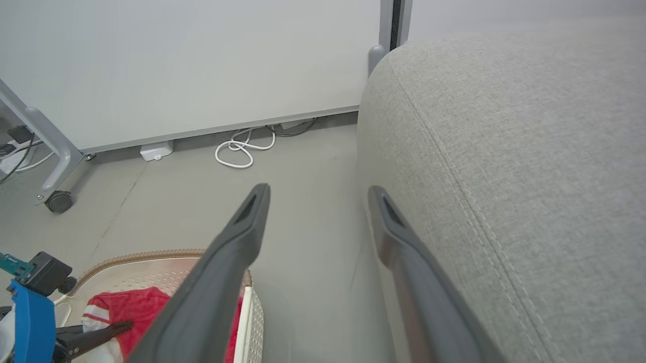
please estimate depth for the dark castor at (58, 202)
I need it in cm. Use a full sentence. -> The distance between the camera and the dark castor at (58, 202) comes out to 66.1cm.
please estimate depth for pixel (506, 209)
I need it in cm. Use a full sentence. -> The distance between the camera and pixel (506, 209) comes out to 14.8cm.
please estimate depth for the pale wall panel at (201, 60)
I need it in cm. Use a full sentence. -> The distance between the camera and the pale wall panel at (201, 60) comes out to 59.5cm.
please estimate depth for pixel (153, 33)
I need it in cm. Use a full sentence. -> The distance between the camera and pixel (153, 33) comes out to 54.0cm.
